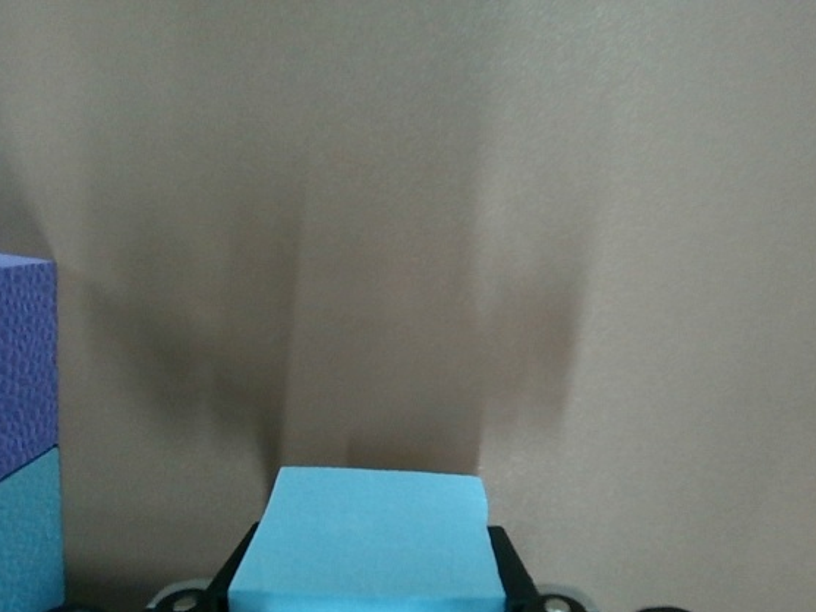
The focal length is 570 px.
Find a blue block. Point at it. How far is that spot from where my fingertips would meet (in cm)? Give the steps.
Where the fingertips would meet: pixel (379, 572), depth ≈ 16.4 cm
Blue block: pixel (366, 593), depth ≈ 11.5 cm
Ahead = object depth − fingertip depth = 11.5 − 16.4 = -4.9 cm
Right of the fingertips ≈ 0.1 cm
Down from the fingertips ≈ -1.4 cm
Distance = √(ahead² + right² + down²) = √((-4.9)² + 0.1² + (-1.4)²) = 5.1 cm
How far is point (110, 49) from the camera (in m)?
0.15
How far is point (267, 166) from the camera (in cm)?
16.0
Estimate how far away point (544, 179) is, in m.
0.16
